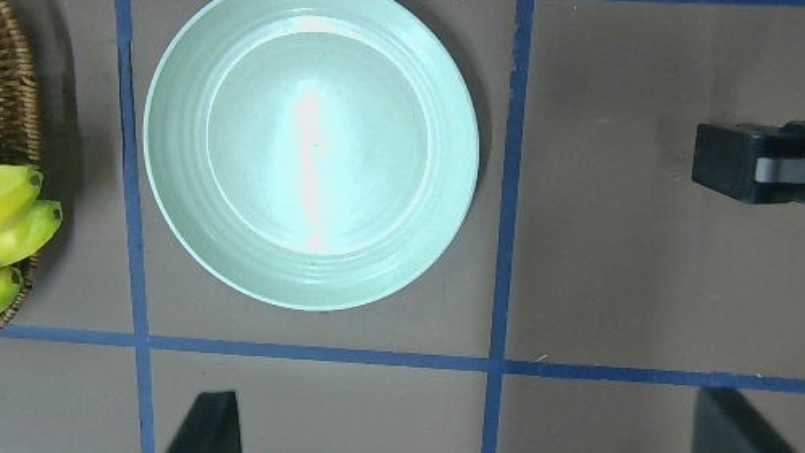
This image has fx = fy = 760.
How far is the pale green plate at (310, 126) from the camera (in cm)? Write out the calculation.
Actual size ~ 19.6 cm
Edges: (144, 141), (476, 141)
Size in the image = 476 - 144 = 332 px
Distance = focal length * actual size / size in the image = 760 * 19.6 / 332 = 44.9 cm
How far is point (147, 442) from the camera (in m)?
0.531
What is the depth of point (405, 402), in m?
0.505
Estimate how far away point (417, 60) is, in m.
0.430
